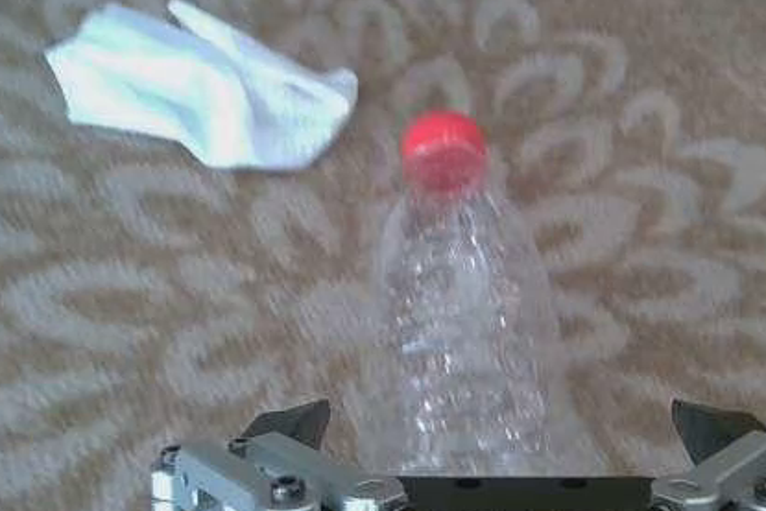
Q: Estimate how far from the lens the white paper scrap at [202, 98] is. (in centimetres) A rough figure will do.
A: 28
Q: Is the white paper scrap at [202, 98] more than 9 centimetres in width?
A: no
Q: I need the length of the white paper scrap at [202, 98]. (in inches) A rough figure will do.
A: 5
